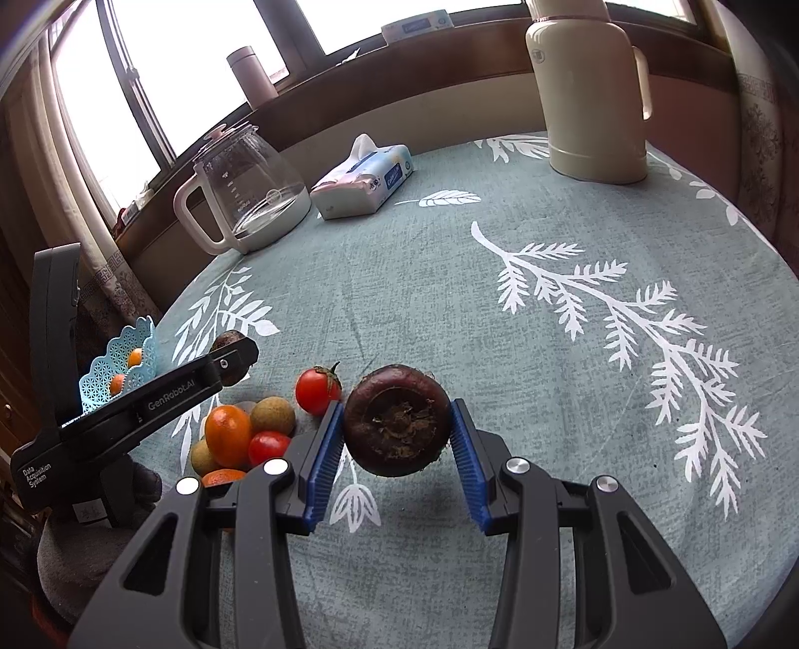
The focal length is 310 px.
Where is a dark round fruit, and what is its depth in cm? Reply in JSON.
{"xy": [398, 415], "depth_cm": 10.6}
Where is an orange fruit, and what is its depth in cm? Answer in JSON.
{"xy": [228, 431], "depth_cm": 15.7}
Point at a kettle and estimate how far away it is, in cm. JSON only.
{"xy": [256, 196], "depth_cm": 41.0}
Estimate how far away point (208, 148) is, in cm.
32.7
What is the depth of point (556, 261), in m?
0.19
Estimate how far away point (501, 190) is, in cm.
27.9
